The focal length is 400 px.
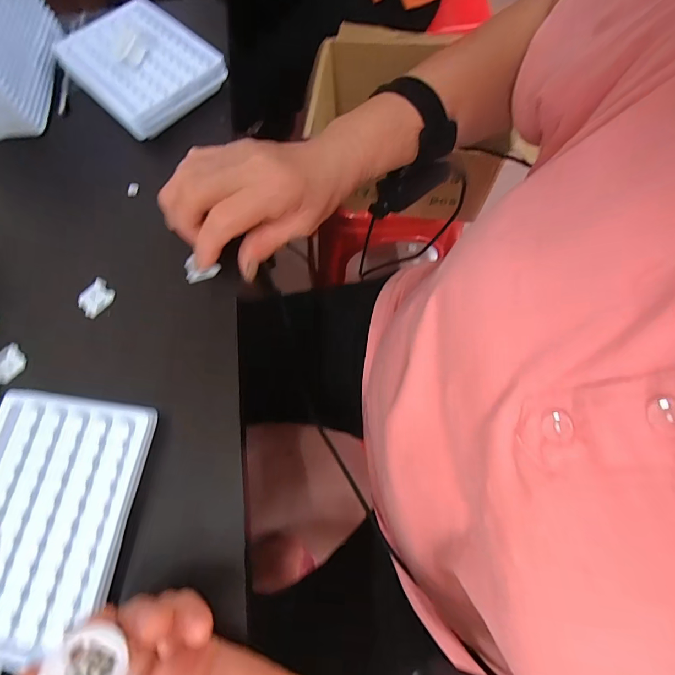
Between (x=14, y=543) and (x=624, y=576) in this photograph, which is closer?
(x=624, y=576)

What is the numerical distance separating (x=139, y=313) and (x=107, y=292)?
0.27 m

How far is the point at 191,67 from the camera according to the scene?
0.32m

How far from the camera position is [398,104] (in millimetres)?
304

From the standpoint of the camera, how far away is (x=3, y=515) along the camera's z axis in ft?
0.74

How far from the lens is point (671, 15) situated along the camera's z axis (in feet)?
0.59

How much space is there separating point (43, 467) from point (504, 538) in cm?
25.7

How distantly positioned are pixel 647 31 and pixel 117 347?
58.3 cm

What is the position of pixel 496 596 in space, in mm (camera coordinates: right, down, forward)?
(75, 123, 201)

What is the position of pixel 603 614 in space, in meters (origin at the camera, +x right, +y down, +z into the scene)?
(0.100, 0.104, 0.161)

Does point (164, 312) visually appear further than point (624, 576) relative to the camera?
Yes

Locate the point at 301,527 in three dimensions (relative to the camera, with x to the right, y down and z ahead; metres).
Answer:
(-0.082, 0.413, 0.894)

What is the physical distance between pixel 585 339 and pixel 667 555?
0.265 feet

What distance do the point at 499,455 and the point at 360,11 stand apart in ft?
2.55

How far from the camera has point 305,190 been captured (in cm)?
26.5

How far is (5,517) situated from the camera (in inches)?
8.90

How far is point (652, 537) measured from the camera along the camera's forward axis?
152 mm

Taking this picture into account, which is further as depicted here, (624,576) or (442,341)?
(442,341)

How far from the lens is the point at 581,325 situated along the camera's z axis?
7.05 inches

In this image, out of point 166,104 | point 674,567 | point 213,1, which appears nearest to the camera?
point 674,567

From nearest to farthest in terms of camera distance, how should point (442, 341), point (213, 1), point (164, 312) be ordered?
point (442, 341), point (213, 1), point (164, 312)

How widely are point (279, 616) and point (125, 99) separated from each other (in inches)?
20.22

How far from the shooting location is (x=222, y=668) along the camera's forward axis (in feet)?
0.65
